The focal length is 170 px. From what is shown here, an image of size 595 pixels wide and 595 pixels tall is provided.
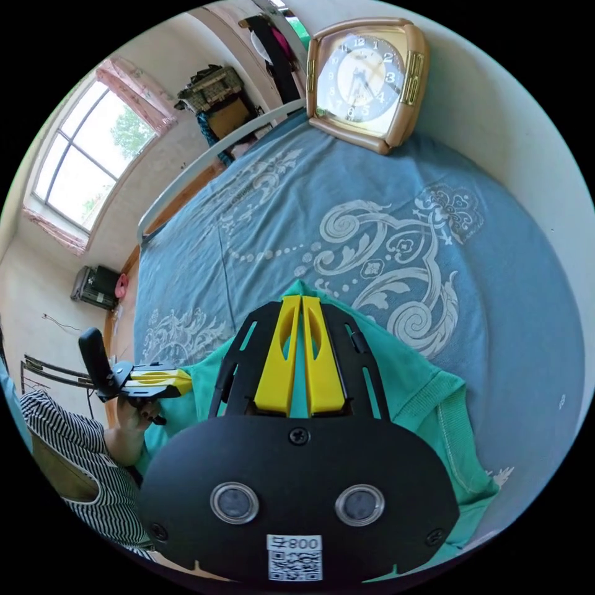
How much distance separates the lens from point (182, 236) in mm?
598

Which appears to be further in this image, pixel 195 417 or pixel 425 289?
pixel 195 417

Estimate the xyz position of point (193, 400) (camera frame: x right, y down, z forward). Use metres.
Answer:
(-0.264, 0.241, 0.341)

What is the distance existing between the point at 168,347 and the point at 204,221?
462 millimetres

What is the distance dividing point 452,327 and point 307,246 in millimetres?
303

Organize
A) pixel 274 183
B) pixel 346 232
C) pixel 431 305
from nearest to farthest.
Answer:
pixel 431 305
pixel 346 232
pixel 274 183

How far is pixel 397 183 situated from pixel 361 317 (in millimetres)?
329

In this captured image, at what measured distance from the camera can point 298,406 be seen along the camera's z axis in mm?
251

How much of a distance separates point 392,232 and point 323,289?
0.562 ft

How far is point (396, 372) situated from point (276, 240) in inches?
13.99

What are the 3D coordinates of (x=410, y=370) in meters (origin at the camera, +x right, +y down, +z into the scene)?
(0.155, 0.096, 0.204)

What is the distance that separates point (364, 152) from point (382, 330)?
1.669 ft

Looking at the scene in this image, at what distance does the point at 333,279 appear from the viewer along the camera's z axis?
1.004ft

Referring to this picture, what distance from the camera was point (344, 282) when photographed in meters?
0.296

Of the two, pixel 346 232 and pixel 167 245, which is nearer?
pixel 346 232

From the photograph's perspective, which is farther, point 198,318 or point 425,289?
point 198,318

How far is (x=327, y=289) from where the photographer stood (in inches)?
11.96

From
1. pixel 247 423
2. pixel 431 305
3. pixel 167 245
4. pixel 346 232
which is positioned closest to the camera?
pixel 247 423

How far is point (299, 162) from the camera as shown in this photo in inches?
18.14

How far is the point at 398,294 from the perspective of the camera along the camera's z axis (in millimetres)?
255

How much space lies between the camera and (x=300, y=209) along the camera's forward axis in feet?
1.277

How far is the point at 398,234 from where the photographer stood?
0.280 metres

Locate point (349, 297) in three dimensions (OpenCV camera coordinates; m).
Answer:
(0.083, -0.008, 0.284)
